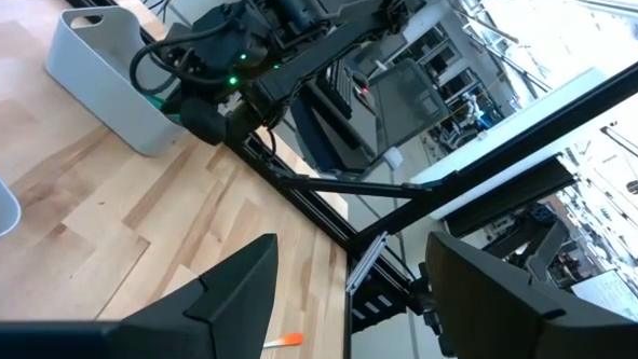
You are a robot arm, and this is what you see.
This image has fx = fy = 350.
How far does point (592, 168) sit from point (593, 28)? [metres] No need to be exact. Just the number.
1.61

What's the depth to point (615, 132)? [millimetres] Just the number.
3914

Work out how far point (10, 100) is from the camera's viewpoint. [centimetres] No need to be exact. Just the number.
40

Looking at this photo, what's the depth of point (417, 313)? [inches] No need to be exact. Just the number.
34

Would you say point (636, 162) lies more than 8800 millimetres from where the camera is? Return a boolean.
false

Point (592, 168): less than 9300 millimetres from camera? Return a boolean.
true

